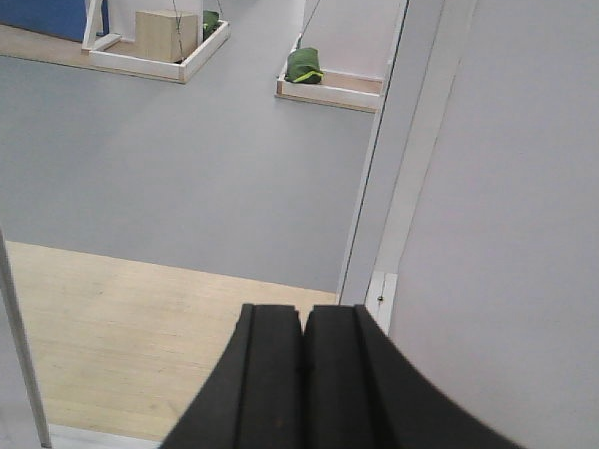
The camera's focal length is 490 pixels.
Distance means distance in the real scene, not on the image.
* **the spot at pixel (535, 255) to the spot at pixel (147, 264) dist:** 1.15 metres
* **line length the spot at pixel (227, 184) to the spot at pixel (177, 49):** 1.31 metres
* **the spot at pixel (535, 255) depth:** 0.61 metres
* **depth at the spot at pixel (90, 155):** 2.01 metres
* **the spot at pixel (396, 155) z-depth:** 0.53 metres
